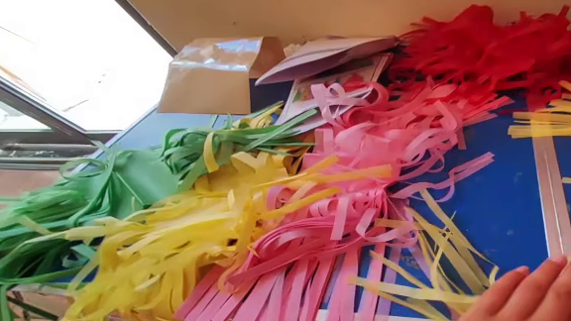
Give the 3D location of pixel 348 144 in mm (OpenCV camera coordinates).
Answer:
(61, -23, 333)

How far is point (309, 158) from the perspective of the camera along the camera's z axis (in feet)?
1.293

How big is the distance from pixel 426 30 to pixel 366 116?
300mm

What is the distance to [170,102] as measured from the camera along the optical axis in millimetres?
626

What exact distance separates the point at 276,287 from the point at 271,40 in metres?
0.494

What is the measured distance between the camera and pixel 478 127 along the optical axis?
0.335m

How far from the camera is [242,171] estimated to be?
421 mm

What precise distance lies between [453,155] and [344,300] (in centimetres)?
22.3

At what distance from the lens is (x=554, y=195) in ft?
0.731

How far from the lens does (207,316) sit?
29.1cm

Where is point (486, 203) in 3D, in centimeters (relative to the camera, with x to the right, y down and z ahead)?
(18.0, 5.2, 25.3)

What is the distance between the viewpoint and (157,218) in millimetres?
406

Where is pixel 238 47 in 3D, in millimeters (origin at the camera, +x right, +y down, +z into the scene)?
(-59, -224, 577)

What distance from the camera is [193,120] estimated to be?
584 mm

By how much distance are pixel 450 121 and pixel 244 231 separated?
0.267m

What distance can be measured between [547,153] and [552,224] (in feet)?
0.368

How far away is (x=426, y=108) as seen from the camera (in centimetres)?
36.2
